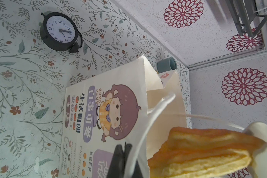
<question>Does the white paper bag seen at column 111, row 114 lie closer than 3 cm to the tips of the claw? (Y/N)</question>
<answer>N</answer>
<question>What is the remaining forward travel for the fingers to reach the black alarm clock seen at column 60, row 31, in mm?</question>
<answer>Around 298 mm forward.</answer>
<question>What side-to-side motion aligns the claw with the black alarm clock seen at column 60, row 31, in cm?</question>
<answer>About 16.8 cm left.</answer>
